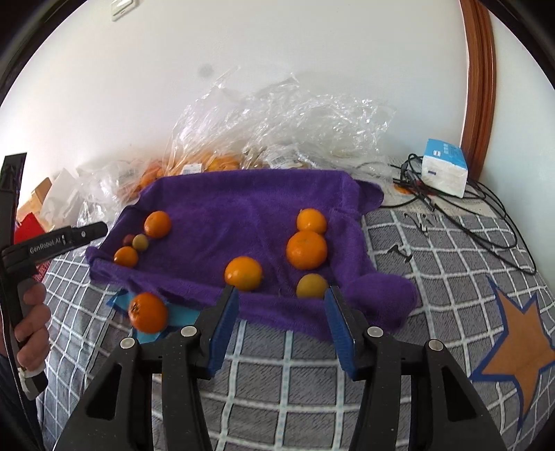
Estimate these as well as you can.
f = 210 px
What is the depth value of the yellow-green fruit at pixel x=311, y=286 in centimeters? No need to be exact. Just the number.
17
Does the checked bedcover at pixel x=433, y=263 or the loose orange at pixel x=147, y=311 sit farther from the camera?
checked bedcover
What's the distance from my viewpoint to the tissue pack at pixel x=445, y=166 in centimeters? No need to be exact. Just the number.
26
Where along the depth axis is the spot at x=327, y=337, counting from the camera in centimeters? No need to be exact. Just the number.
16
